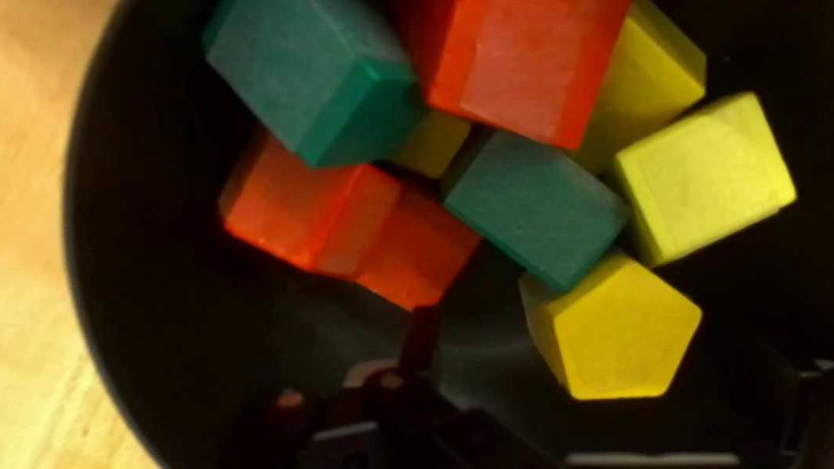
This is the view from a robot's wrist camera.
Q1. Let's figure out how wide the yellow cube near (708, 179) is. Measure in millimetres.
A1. From the image, the width of the yellow cube near (708, 179) is estimated at 33 mm.

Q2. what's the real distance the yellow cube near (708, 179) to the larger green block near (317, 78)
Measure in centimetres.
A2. The yellow cube near (708, 179) and the larger green block near (317, 78) sit about 8.4 cm from each other.

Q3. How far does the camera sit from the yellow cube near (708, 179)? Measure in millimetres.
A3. The yellow cube near (708, 179) appears at a camera distance of 124 mm.

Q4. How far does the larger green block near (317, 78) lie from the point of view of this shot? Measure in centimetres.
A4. The larger green block near (317, 78) appears at a camera distance of 11.2 cm.

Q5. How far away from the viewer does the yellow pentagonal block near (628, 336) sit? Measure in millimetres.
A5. In this image, the depth of the yellow pentagonal block near (628, 336) is roughly 136 mm.

